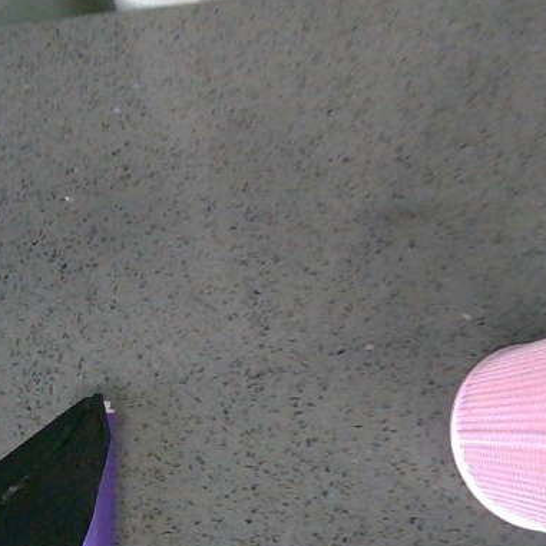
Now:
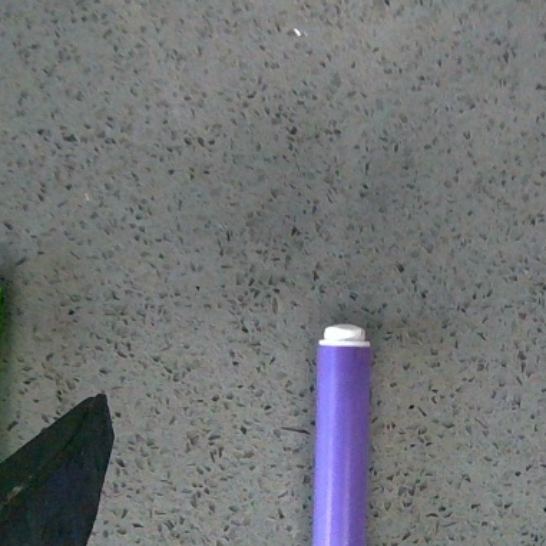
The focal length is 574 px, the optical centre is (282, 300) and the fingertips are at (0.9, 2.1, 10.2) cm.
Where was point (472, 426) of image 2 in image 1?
[192, 464]
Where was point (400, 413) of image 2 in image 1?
[142, 459]
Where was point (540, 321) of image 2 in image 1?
[238, 386]
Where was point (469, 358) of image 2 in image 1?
[189, 416]
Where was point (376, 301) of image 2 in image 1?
[123, 381]
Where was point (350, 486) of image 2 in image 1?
[100, 515]
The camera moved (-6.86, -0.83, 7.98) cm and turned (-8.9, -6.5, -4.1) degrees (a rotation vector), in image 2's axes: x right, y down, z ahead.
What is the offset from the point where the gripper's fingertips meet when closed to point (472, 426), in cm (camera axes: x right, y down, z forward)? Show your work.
Same point in image 1: (192, 464)
Lens distortion: small
Without the rotation = (192, 464) rotated by (8.9, 6.5, 4.1) degrees = (252, 365)
Disparity in x = 252 - 472 = -220 px
Pixels from centre = 252 - 282 = -30 px
Depth = (focal length * move right - pixels from centre * move ahead) / disparity = (574 * (-6.86) - (-30) * 7.98) / (-220) = (-3937.64 - (-239.4)) / (-220) = -3698.24 / (-220) = 16.8 cm
Right of the camera = (x - centre x) * depth / focal length = (472 - 282) * 16.8 / 574 = 5.6 cm
Down from the camera = (y - centre y) * depth / focal length = (426 - 300) * 16.8 / 574 = 3.7 cm
Offset = (right, down, depth) - fingertips = (5.6, 3.7, 16.8) - (0.9, 2.1, 10.2) = (4.7, 1.6, 6.6) cm
Between the fingers? no
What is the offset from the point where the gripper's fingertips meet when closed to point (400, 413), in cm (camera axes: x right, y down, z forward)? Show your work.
Same point in image 1: (142, 459)
Lens distortion: small
Without the rotation = (142, 459) rotated by (8.9, 6.5, 4.1) degrees = (205, 356)
Disparity in x = 205 - 400 = -195 px
Pixels from centre = 205 - 282 = -77 px
Depth = (focal length * move right - pixels from centre * move ahead) / disparity = (574 * (-6.86) - (-77) * 7.98) / (-195) = (-3937.64 - (-614.46)) / (-195) = -3323.18 / (-195) = 17.0 cm
Right of the camera = (x - centre x) * depth / focal length = (400 - 282) * 17.0 / 574 = 3.5 cm
Down from the camera = (y - centre y) * depth / focal length = (413 - 300) * 17.0 / 574 = 3.3 cm
Offset = (right, down, depth) - fingertips = (3.5, 3.3, 17.0) - (0.9, 2.1, 10.2) = (2.6, 1.2, 6.8) cm
Between the fingers? no
